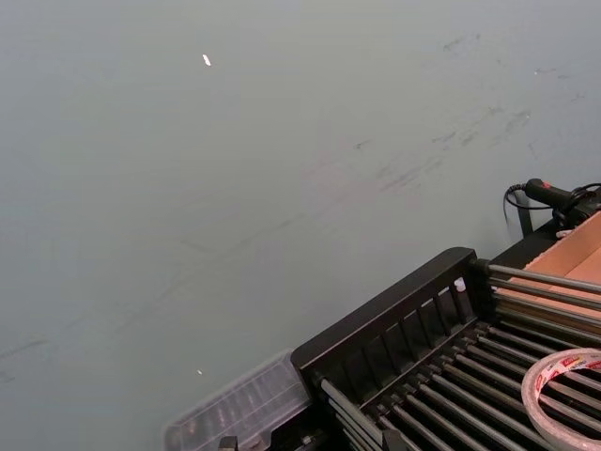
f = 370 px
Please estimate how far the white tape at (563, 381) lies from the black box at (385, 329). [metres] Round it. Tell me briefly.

0.16 m or so.

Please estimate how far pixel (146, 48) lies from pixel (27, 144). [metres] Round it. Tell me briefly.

0.15 m or so.

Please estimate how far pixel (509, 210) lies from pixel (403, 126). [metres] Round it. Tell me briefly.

0.27 m or so.

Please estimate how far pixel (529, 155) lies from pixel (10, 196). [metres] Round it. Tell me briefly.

0.71 m or so.

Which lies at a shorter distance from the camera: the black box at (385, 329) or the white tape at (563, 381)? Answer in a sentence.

The white tape is in front.

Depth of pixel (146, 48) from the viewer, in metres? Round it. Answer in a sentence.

I'd estimate 0.35 m.

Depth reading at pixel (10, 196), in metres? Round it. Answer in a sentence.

I'd say 0.37 m.

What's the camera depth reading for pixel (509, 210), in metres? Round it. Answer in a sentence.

I'd estimate 0.63 m.

